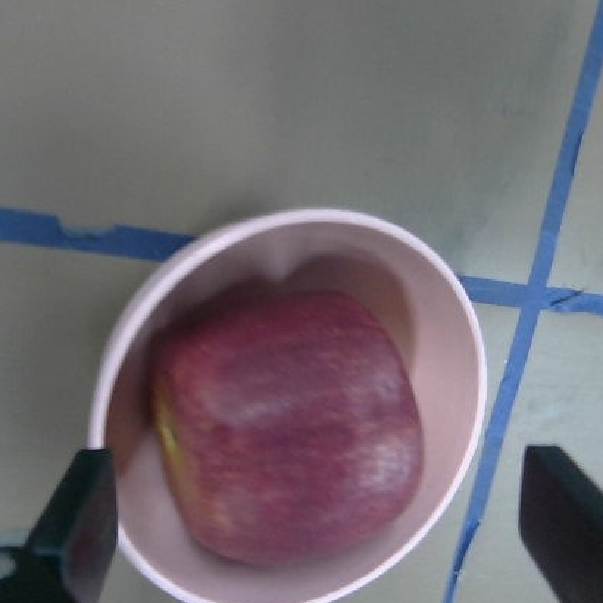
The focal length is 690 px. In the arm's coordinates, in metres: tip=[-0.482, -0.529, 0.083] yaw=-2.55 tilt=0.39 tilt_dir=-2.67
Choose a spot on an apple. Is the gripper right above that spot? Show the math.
Apple: pixel (286, 412)
Where the gripper would land: (271, 422)
Error right in the image ≈ 0.004 m
Error up in the image ≈ 0.002 m
Image right, in the arm's axes = (cos(yaw), sin(yaw)) = (cos(-2.55), sin(-2.55)) = (-0.830, -0.558)
Image up, in the arm's axes = (-sin(yaw), cos(yaw)) = (0.558, -0.830)
Move = error right · image right + error up · image up = 0.004 · (-0.830, -0.558) + 0.002 · (0.558, -0.830) = (-0.002, -0.004) m
New position = tip + move = (-0.482, -0.529) + (-0.002, -0.004) = (-0.484, -0.533) m
Length of the move = √((-0.002)² + (-0.004)²) = 0.004 m
Lined up (within 0.02 m)? 0.004 < 0.02, so yes
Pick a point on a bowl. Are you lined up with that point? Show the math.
Bowl: pixel (350, 253)
Where the gripper would land: (271, 422)
Error right in the image ≈ 0.036 m
Error up in the image ≈ 0.040 m
Image right, in the arm's axes = (cos(yaw), sin(yaw)) = (cos(-2.55), sin(-2.55)) = (-0.830, -0.558)
Image up, in the arm's axes = (-sin(yaw), cos(yaw)) = (0.558, -0.830)
Move = error right · image right + error up · image up = 0.036 · (-0.830, -0.558) + 0.040 · (0.558, -0.830) = (-0.008, -0.053) m
New position = tip + move = (-0.482, -0.529) + (-0.008, -0.053) = (-0.490, -0.582) m
Length of the move = √((-0.008)² + (-0.053)²) = 0.054 m
Lined up (within 0.02 m)? 0.054 ≥ 0.02, so no
